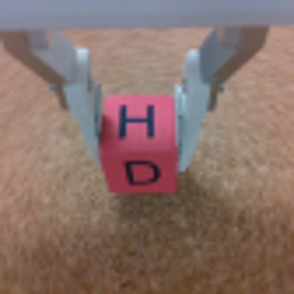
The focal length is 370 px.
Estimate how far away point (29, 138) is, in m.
0.24
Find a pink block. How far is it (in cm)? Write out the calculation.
Pixel: (138, 152)
Opposite edges: (103, 143), (173, 143)
Size in the image = 173 - 103 = 70 px
Actual size ≈ 3.2 cm
Distance = focal length * actual size / size in the image = 370 * 3.2 / 70 = 16.9 cm
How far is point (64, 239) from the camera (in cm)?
19.2
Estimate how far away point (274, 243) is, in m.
0.18
